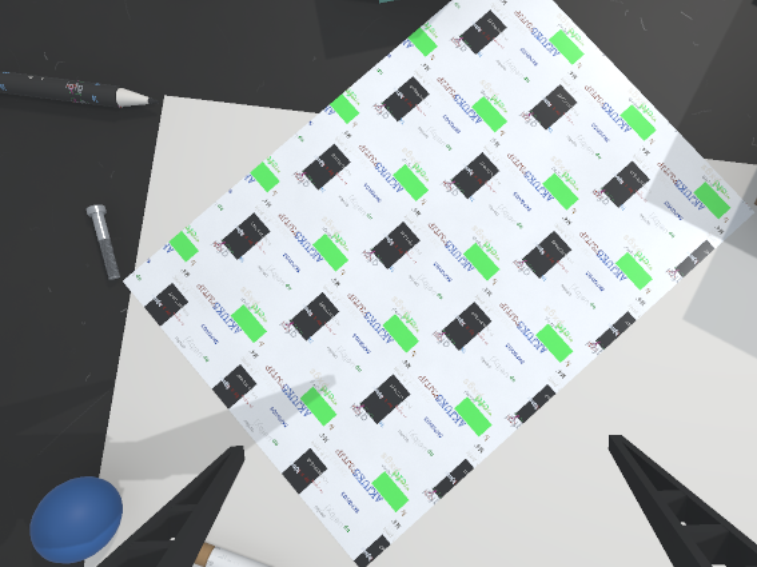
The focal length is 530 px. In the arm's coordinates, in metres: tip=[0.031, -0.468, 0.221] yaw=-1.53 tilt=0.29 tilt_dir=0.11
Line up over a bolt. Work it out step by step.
Bolt: at (104, 239)
Where the gripper would land: (430, 374)
Gap right in the picture ≈ -0.182 m
Gap up in the picture ≈ 0.081 m
Picture right, in the arm's axes = (cos(yaw), sin(yaw)) = (cos(-1.53), sin(-1.53)) = (0.041, -0.999)
Picture up, in the arm's axes = (-sin(yaw), cos(yaw)) = (0.999, 0.041)
Move = gap right × picture right + gap up × picture up = -0.182 × (0.041, -0.999) + 0.081 × (0.999, 0.041) = (0.073, 0.185) m
New position = tip + move = (0.031, -0.468) + (0.073, 0.185) = (0.104, -0.283) m
Distance to move = √(0.073² + 0.185²) = 0.199 m
Lined up to begin with (within 0.02 m)? 0.199 ≥ 0.02, so no
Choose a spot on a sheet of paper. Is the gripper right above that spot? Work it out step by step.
Sheet of paper: at (435, 256)
Where the gripper would land: (430, 374)
Gap right in the picture ≈ 0.006 m
Gap up in the picture ≈ 0.067 m
Picture right, in the arm's axes = (cos(yaw), sin(yaw)) = (cos(-1.53), sin(-1.53)) = (0.041, -0.999)
Picture up, in the arm's axes = (-sin(yaw), cos(yaw)) = (0.999, 0.041)
Move = gap right × picture right + gap up × picture up = 0.006 × (0.041, -0.999) + 0.067 × (0.999, 0.041) = (0.067, -0.003) m
New position = tip + move = (0.031, -0.468) + (0.067, -0.003) = (0.098, -0.471) m
Distance to move = √(0.067² + (-0.003)²) = 0.067 m
Lined up (within 0.02 m)? 0.067 ≥ 0.02, so no
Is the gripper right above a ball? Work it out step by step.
Ball: at (76, 519)
Where the gripper would land: (430, 374)
Gap right in the picture ≈ -0.173 m
Gap up in the picture ≈ -0.059 m
Picture right, in the arm's axes = (cos(yaw), sin(yaw)) = (cos(-1.53), sin(-1.53)) = (0.041, -0.999)
Picture up, in the arm's axes = (-sin(yaw), cos(yaw)) = (0.999, 0.041)
Move = gap right × picture right + gap up × picture up = -0.173 × (0.041, -0.999) + (-0.059) × (0.999, 0.041) = (-0.066, 0.170) m
New position = tip + move = (0.031, -0.468) + (-0.066, 0.170) = (-0.035, -0.298) m
Distance to move = √((-0.066)² + 0.170²) = 0.182 m
Lined up (within 0.02 m)? 0.182 ≥ 0.02, so no
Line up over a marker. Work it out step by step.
Marker: at (70, 91)
Where the gripper would land: (430, 374)
Gap right in the picture ≈ -0.200 m
Gap up in the picture ≈ 0.166 m
Picture right, in the arm's axes = (cos(yaw), sin(yaw)) = (cos(-1.53), sin(-1.53)) = (0.041, -0.999)
Picture up, in the arm's axes = (-sin(yaw), cos(yaw)) = (0.999, 0.041)
Move = gap right × picture right + gap up × picture up = -0.200 × (0.041, -0.999) + 0.166 × (0.999, 0.041) = (0.158, 0.207) m
New position = tip + move = (0.031, -0.468) + (0.158, 0.207) = (0.189, -0.261) m
Distance to move = √(0.158² + 0.207²) = 0.260 m
Lined up to begin with (within 0.02 m)? 0.260 ≥ 0.02, so no
